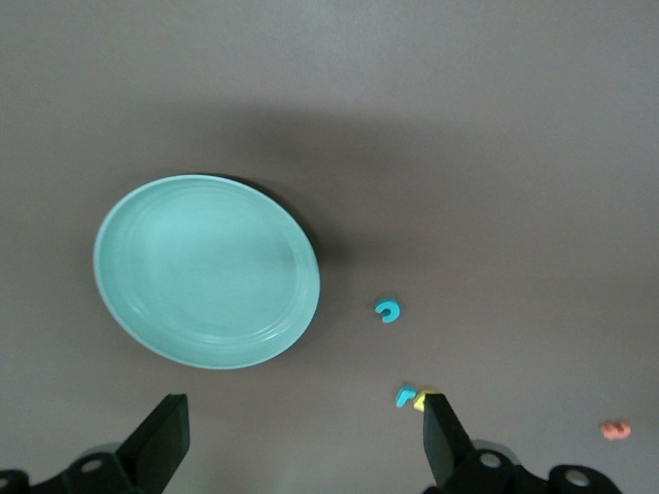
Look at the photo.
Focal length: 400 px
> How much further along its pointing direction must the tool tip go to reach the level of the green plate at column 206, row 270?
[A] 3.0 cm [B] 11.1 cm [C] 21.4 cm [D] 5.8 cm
C
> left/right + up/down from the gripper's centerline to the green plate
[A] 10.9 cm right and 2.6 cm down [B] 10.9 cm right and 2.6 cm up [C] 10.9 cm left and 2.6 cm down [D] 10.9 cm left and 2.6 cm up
D
